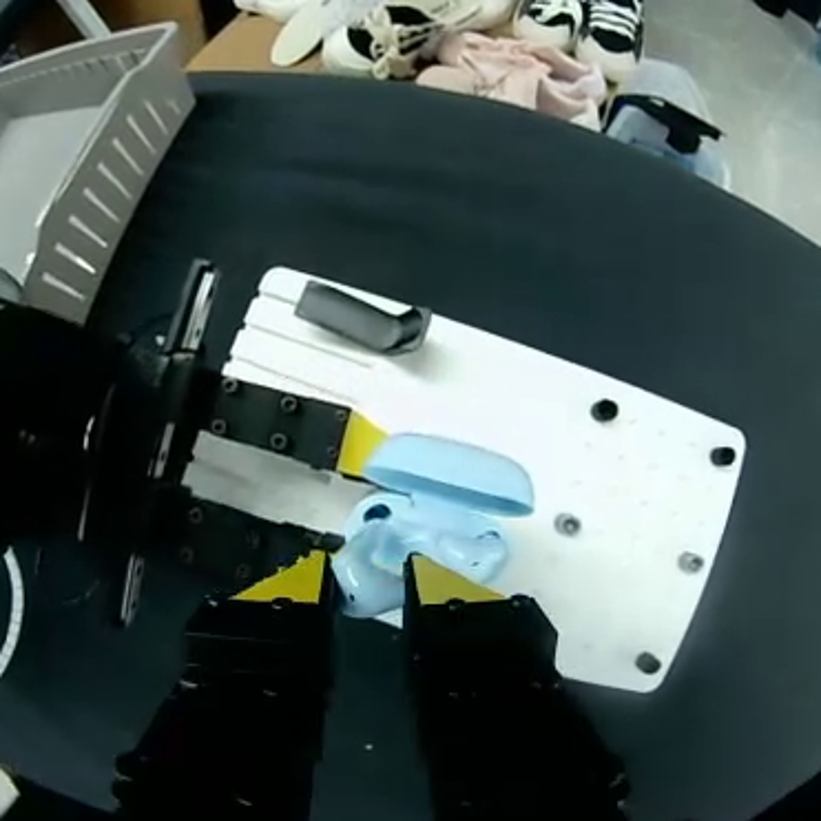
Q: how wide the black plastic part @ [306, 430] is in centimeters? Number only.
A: 1.8
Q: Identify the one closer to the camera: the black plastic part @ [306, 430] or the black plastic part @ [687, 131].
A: black plastic part @ [306, 430]
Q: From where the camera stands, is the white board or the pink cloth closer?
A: white board
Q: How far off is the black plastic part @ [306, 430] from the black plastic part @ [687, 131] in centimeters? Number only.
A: 118.4
